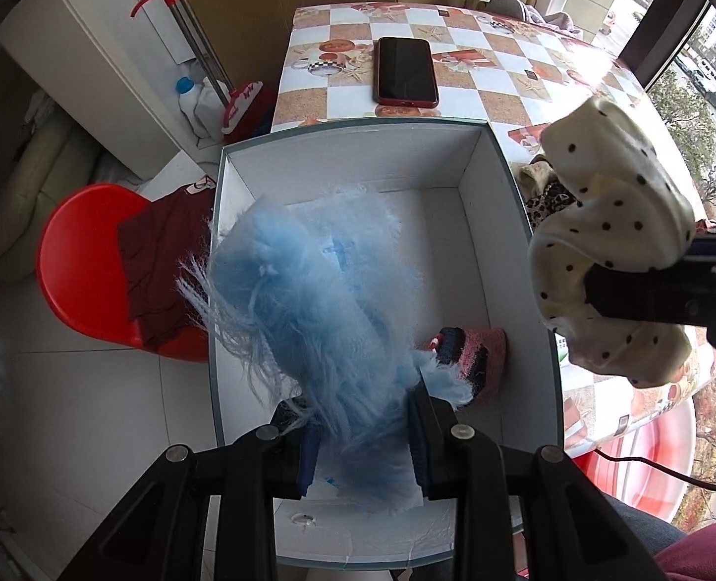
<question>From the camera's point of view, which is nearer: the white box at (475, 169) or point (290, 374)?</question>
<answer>point (290, 374)</answer>
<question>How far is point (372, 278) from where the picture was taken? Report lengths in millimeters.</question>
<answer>about 88 mm</answer>
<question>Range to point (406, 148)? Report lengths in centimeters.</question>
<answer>about 22.3 cm</answer>
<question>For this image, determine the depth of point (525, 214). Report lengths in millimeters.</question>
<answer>about 170 mm</answer>
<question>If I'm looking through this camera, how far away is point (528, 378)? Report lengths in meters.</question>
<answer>about 0.180 m</answer>
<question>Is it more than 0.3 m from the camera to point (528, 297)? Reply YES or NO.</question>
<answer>NO</answer>
